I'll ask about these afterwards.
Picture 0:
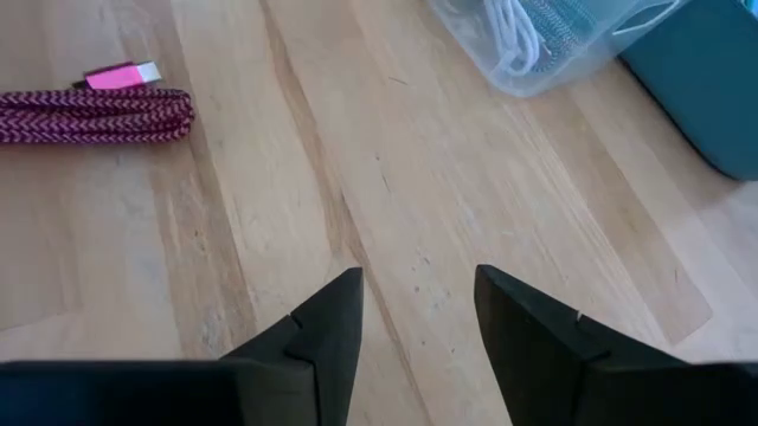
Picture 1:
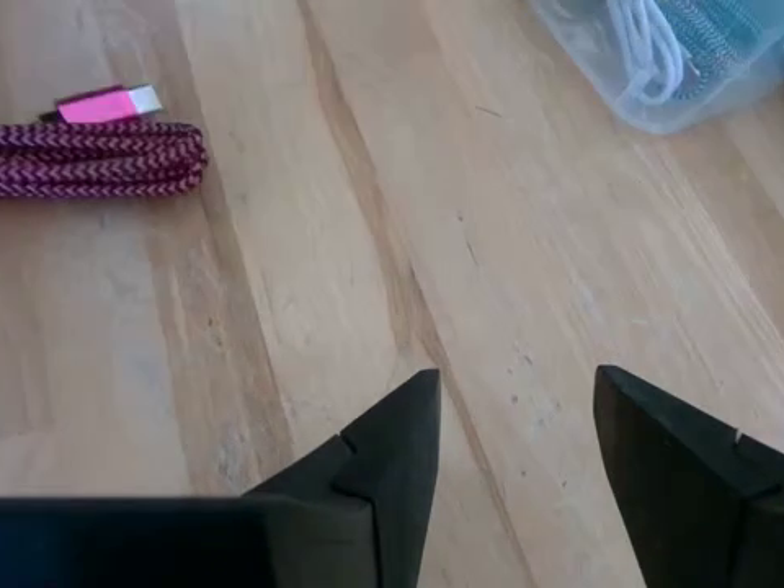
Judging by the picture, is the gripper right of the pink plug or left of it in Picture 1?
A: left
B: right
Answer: B
